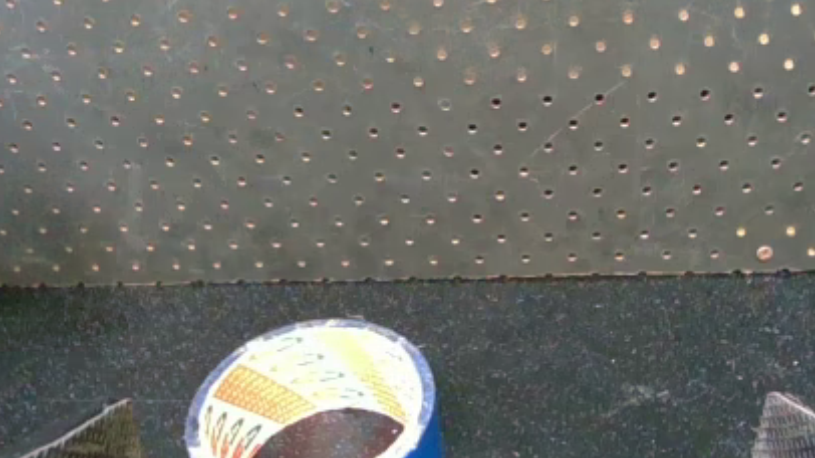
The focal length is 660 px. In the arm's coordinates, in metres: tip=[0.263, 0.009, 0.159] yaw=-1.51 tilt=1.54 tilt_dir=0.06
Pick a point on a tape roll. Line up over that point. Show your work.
Tape roll: at (314, 428)
Going straight down, the gripper lands: below the picture
Gap right in the picture ≈ -0.075 m
Gap up in the picture ≈ 0.131 m
Picture right, in the arm's axes = (cos(yaw), sin(yaw)) = (cos(-1.51), sin(-1.51)) = (0.061, -0.998)
Picture up, in the arm's axes = (-sin(yaw), cos(yaw)) = (0.998, 0.061)
Move = gap right × picture right + gap up × picture up = -0.075 × (0.061, -0.998) + 0.131 × (0.998, 0.061) = (0.126, 0.083) m
Target = tip + move = (0.263, 0.009) + (0.126, 0.083) = (0.389, 0.092) m
Length of the move = √(0.126² + 0.083²) = 0.151 m
Lined up to begin with (within 0.02 m)? 0.151 ≥ 0.02, so no
